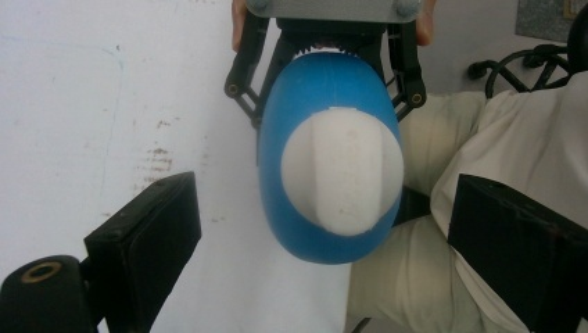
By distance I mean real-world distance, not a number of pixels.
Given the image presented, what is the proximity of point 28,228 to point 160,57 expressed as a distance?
0.826ft

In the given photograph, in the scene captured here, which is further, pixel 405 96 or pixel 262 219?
pixel 262 219

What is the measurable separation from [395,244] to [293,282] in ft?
0.737

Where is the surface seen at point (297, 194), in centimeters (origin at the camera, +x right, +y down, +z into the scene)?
(0.1, 0.7, 7.9)

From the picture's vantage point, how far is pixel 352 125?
76 mm

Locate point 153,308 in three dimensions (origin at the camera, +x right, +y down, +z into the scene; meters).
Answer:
(-0.034, 0.034, 0.071)

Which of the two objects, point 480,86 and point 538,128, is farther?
point 480,86

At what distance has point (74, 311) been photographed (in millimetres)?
49

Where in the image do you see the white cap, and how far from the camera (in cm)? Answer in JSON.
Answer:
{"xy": [343, 169], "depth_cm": 7.2}

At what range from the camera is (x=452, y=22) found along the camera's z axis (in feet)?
3.666

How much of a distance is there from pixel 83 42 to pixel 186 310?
0.349 m

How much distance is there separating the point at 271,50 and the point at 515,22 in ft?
3.979

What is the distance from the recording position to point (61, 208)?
0.349 m

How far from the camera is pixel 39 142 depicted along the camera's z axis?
0.358 metres

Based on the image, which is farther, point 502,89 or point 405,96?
point 502,89

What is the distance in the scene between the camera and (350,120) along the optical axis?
77 millimetres

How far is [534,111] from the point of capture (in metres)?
0.449

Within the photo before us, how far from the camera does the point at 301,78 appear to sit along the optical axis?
110 mm
